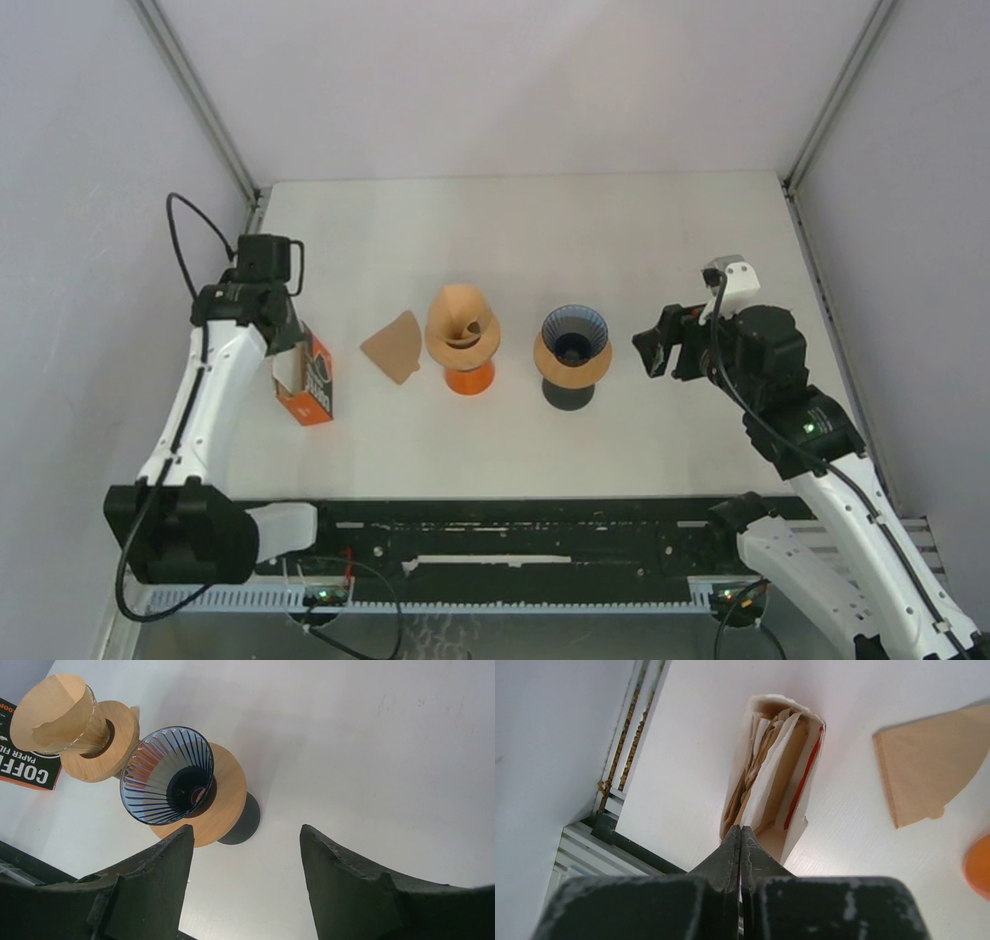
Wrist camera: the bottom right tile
How far off is point (972, 778) from whoever took this picture, in inches? Leave out the unit.
=> 10.4
Which is farther away in this picture, point (964, 802) or the metal rail seen at (620, 747)?
=> metal rail seen at (620, 747)
Find the distance between point (585, 778) and the camera. (in inches) Leave out the unit.
=> 15.0
